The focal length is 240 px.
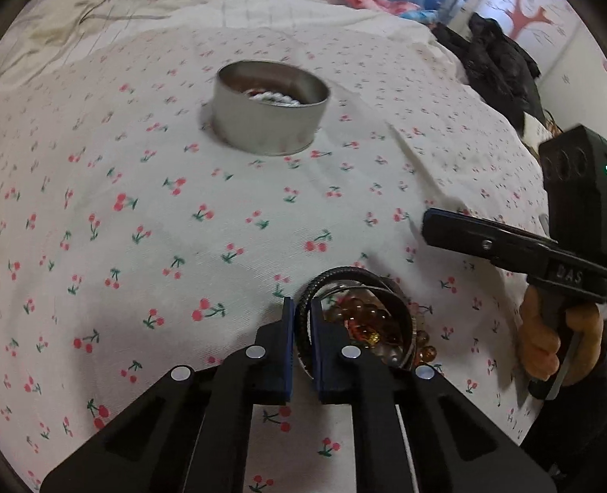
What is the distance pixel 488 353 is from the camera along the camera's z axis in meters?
0.136

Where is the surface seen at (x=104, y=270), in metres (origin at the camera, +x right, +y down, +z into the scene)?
(-0.116, 0.015, 0.106)

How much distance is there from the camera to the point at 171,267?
12.0 centimetres

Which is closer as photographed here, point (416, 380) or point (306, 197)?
point (416, 380)

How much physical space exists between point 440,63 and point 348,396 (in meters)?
0.817

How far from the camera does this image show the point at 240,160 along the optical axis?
16.8 cm

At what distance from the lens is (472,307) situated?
0.156 m

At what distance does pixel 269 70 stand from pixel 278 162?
108mm

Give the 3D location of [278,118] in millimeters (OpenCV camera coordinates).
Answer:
(-17, -91, 154)

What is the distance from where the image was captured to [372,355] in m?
0.075

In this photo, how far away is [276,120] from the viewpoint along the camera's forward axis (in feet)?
0.508

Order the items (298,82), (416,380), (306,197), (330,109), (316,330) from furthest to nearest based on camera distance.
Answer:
(330,109)
(298,82)
(306,197)
(316,330)
(416,380)

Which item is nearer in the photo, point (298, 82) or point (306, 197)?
point (306, 197)

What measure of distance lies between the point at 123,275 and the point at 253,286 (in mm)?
78

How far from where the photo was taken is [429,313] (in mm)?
153

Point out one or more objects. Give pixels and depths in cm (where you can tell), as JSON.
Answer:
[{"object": "cherry-print bedsheet", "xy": [142, 232], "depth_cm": 12.0}, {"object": "thin metal bangle", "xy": [413, 345]}, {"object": "white bead bracelet", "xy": [274, 99]}, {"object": "black braided bracelet", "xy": [305, 292]}]

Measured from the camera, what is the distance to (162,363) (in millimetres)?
99

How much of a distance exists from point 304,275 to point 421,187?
0.145 metres
